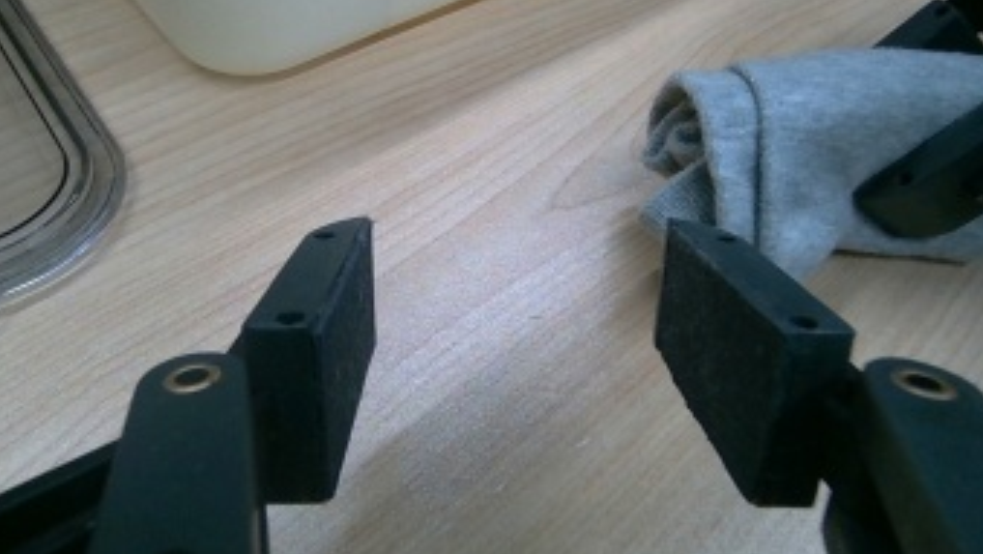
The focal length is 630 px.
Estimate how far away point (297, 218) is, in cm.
15.1
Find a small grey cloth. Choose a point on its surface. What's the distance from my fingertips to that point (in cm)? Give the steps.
Where the fingertips would meet: pixel (512, 274), depth ~ 11.4 cm
Small grey cloth: pixel (775, 129), depth ~ 12.7 cm
Forward = object depth - fingertip depth = 12.7 - 11.4 = 1.3 cm
Right of the fingertips ~ 5.5 cm
Down from the fingertips ~ -2.8 cm
Straight-line distance = sqrt(forward**2 + right**2 + down**2) = sqrt(1.3**2 + 5.5**2 + (-2.8)**2) = 6.3 cm
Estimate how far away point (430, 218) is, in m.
0.154
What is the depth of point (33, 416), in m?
0.116
